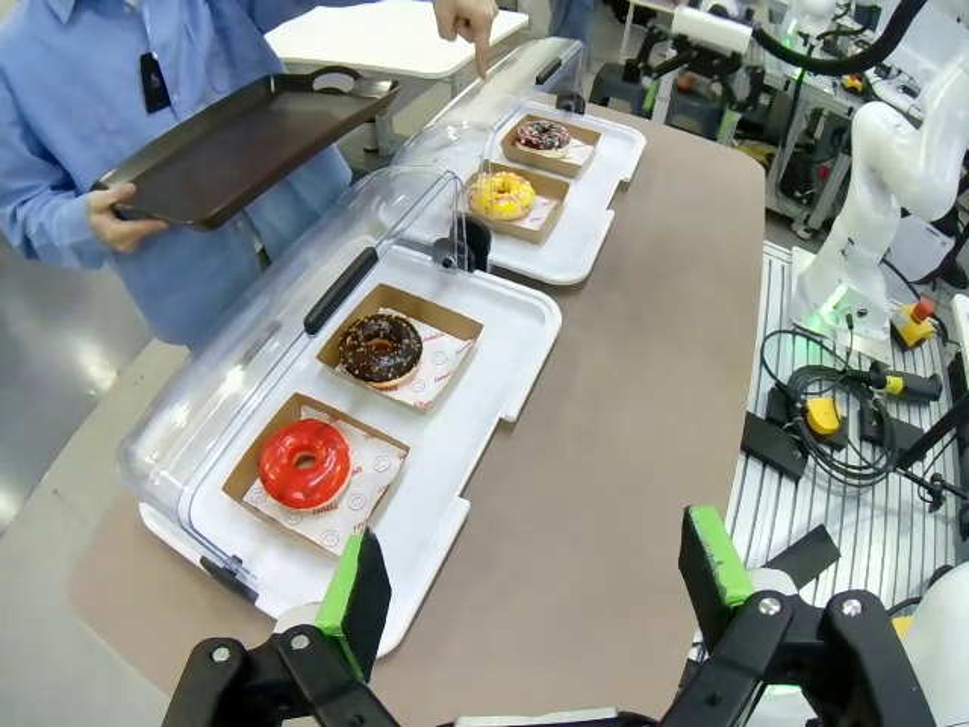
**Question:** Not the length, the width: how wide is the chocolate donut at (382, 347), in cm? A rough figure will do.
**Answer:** A grasp on the chocolate donut at (382, 347) requires a jaw opening of about 9 centimetres.

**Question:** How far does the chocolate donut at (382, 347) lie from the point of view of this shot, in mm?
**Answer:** The chocolate donut at (382, 347) sits 588 millimetres from the camera.

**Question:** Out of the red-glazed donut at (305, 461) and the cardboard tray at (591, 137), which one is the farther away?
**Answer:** Between the red-glazed donut at (305, 461) and the cardboard tray at (591, 137), the object deeper in the scene is the cardboard tray.

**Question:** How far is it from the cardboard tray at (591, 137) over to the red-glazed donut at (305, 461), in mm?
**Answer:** Between the cardboard tray at (591, 137) and the red-glazed donut at (305, 461), the distance is 731 millimetres.

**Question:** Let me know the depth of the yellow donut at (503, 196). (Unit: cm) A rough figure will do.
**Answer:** Relative to the camera, the yellow donut at (503, 196) sits at a depth of 75 centimetres.

